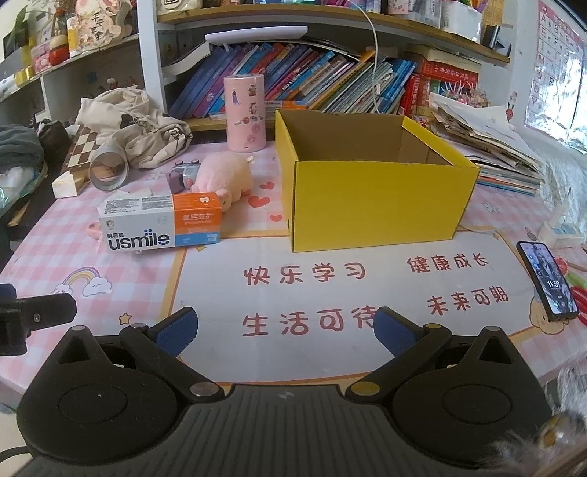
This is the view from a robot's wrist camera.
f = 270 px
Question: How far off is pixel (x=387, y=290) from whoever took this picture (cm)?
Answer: Around 28.8 cm

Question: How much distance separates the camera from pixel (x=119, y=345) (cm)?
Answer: Around 7.4 cm

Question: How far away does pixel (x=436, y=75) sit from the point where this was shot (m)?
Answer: Around 0.575 m

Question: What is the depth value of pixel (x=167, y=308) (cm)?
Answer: Around 26.8 cm

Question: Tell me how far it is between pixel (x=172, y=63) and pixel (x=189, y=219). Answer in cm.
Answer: Around 47.5 cm

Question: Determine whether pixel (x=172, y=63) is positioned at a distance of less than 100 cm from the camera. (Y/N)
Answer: Y

